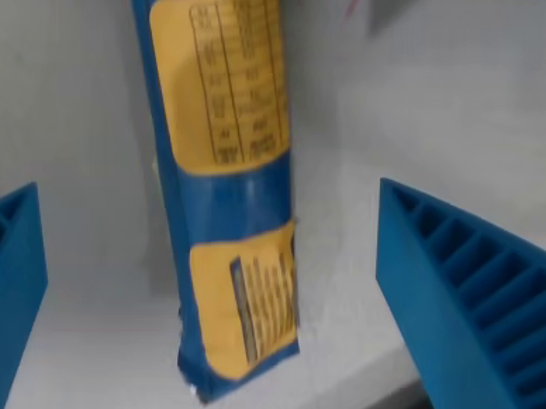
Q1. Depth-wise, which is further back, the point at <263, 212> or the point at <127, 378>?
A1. Looking at the point at <263, 212> and the point at <127, 378>, the one further back is the point at <127, 378>.

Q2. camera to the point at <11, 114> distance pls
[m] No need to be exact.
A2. The point at <11, 114> has a depth from the camera of 0.25 meters.

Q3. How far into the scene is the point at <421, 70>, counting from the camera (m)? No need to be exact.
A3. The point at <421, 70> sits 0.26 meters from the camera.

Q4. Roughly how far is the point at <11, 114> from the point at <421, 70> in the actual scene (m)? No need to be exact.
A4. In the real scene, the point at <11, 114> and the point at <421, 70> are separated by 0.12 meters, point to point.

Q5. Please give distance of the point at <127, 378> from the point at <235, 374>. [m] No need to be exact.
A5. The distance from the point at <127, 378> to the point at <235, 374> is 0.05 meters.

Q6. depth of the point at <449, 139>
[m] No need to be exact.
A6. Looking through the camera, the point at <449, 139> is about 0.27 meters away.

